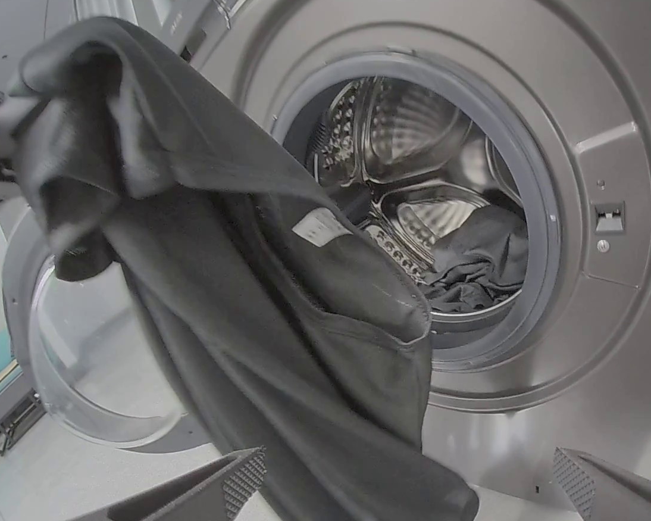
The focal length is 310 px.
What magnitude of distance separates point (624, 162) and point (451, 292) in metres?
0.292

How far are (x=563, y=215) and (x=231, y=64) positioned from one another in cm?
35.3

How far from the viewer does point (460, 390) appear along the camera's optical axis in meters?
0.312

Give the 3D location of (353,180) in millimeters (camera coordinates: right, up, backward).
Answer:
(54, 165, -632)

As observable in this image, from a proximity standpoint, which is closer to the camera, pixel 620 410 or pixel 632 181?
pixel 632 181

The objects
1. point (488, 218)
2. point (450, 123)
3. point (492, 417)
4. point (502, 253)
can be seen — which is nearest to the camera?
point (492, 417)

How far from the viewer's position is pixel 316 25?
237 millimetres

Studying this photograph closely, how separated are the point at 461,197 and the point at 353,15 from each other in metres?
0.378

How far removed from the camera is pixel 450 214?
1.784ft

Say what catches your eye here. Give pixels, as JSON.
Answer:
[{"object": "hanging garment", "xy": [282, 315]}]

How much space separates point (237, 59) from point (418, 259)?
47.7cm

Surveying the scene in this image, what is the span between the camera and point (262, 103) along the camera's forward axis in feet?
1.078

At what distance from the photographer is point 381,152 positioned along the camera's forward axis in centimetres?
59.3

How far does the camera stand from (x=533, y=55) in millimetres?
139

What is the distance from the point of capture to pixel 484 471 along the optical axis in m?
0.356

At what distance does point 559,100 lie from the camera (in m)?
0.140

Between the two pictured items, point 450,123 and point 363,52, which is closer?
point 363,52

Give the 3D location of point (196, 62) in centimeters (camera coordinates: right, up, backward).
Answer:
(-17.0, 24.6, -35.5)
